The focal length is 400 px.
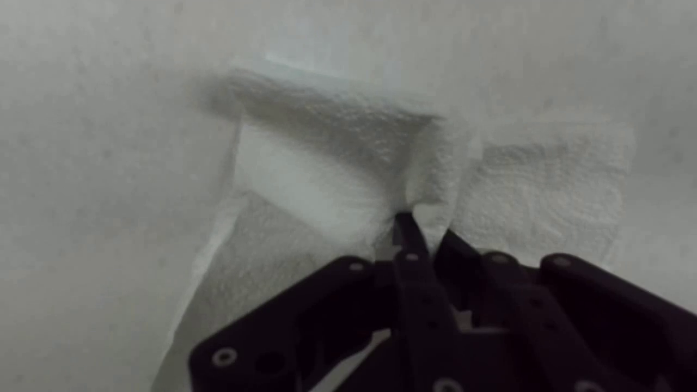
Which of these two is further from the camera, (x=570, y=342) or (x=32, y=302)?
(x=32, y=302)

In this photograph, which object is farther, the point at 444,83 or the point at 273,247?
the point at 273,247

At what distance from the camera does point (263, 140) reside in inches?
6.32

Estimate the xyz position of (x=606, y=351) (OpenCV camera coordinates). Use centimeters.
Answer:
(6.7, 4.0, 10.4)

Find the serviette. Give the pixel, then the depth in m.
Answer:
[326,196], 0.166 m

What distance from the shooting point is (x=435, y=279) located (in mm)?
113

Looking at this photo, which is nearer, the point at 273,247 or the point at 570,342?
the point at 570,342

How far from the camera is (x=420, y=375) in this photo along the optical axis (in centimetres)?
7.2

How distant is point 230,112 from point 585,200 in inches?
5.74

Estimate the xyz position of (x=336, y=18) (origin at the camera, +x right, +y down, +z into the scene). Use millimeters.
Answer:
(-5, -65, 145)

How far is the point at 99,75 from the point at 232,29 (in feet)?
0.18

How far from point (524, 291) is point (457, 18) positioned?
9.9 cm

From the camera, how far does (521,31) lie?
0.477 feet

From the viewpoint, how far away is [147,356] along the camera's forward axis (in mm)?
195

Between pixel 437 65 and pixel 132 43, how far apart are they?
0.11 metres

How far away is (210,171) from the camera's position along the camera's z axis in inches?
6.49

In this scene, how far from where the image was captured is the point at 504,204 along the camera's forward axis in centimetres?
16.2

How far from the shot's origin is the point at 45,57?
15.1cm
